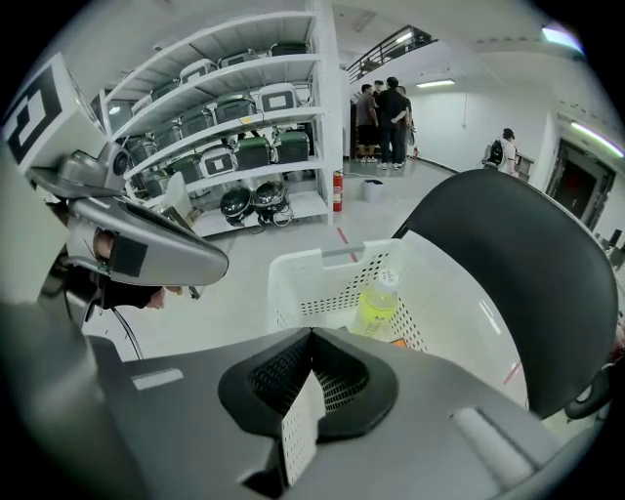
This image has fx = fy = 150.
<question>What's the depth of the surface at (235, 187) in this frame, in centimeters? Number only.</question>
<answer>136.7</answer>
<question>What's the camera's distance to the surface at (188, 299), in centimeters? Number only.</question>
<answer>90.7</answer>
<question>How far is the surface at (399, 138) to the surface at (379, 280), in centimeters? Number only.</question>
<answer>321.7</answer>
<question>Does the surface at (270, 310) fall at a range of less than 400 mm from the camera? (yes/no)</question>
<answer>Yes.</answer>
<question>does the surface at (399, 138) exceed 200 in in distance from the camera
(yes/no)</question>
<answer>No.</answer>
